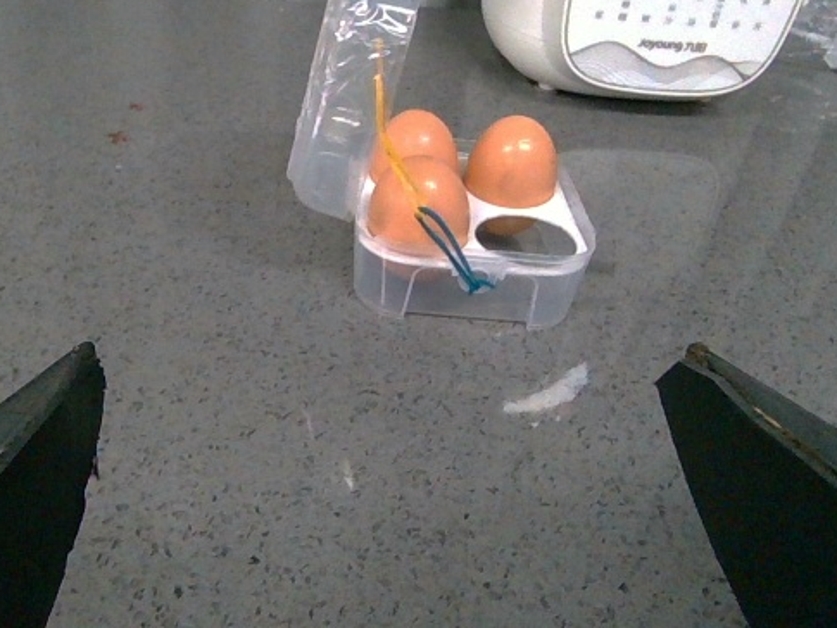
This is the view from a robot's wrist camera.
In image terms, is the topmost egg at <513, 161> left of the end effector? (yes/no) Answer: no
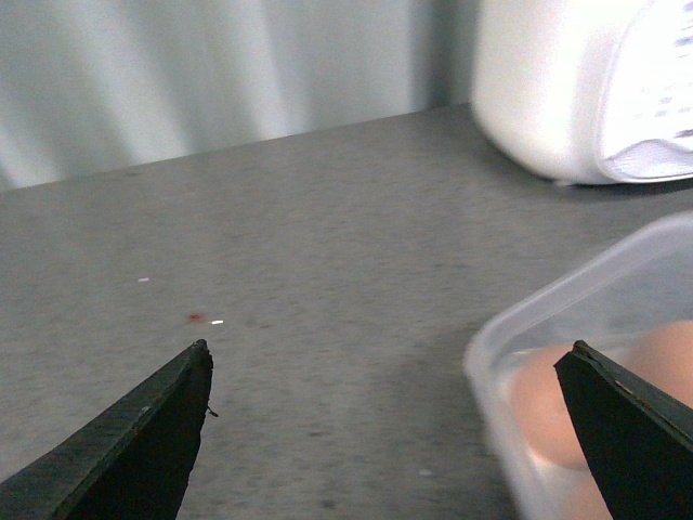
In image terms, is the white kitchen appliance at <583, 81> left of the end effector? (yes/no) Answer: no
